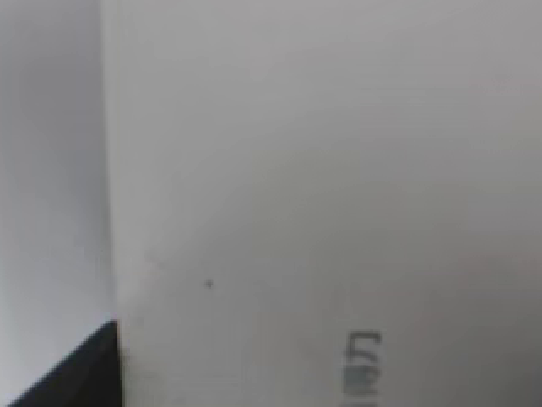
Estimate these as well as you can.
[request] depth of the spot at pixel (27, 115) relative to the eraser at (360, 200), how much more
I need it in mm.
[reply] 42 millimeters
[request] Give me the difference in range between the spot at pixel (98, 254) and the spot at pixel (419, 367), the first being farther. I need it in mm.
[reply] 45 millimeters
[request] Compute the depth of the spot at pixel (54, 211) in camera coordinates. I need it in mm.
[reply] 142 millimeters
[request] How much distance separates the camera from the spot at pixel (449, 254) (mm)?
[reply] 96 millimeters
[request] Find the distance between the spot at pixel (449, 254) and the spot at pixel (539, 249). I need it in mm.
[reply] 11 millimeters
